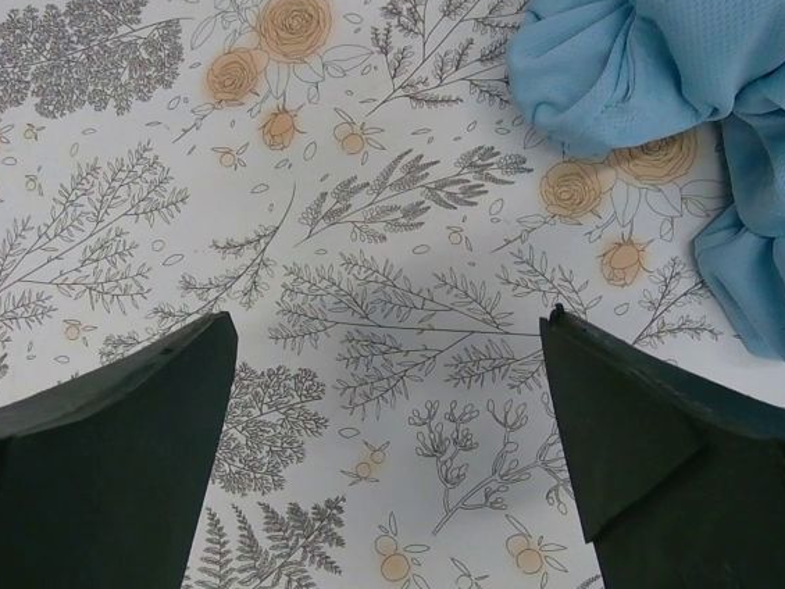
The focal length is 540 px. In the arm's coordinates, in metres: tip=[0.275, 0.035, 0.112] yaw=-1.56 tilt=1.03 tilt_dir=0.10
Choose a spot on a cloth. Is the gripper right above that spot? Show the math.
Cloth: pixel (698, 20)
Going straight down, the gripper lands at: (422, 331)
Gap right in the image ≈ 0.093 m
Gap up in the image ≈ 0.091 m
Image right, in the arm's axes = (cos(yaw), sin(yaw)) = (cos(-1.56), sin(-1.56)) = (0.011, -1.000)
Image up, in the arm's axes = (-sin(yaw), cos(yaw)) = (1.000, 0.011)
Move = gap right * image right + gap up * image up = 0.093 * (0.011, -1.000) + 0.091 * (1.000, 0.011) = (0.092, -0.092) m
Goal = tip + move = (0.275, 0.035) + (0.092, -0.092) = (0.367, -0.057) m
Length of the move = sqrt(0.092^2 + (-0.092)^2) = 0.130 m
Lined up (within 0.02 m)? 0.130 >= 0.02, so no
